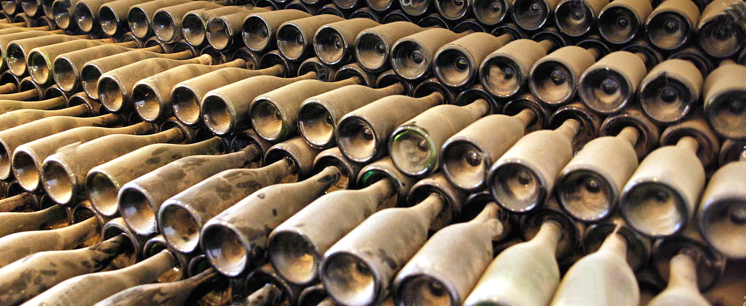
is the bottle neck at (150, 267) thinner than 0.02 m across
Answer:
No
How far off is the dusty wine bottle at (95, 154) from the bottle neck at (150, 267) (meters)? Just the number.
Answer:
0.27
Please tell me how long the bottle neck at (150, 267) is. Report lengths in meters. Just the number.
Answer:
0.10
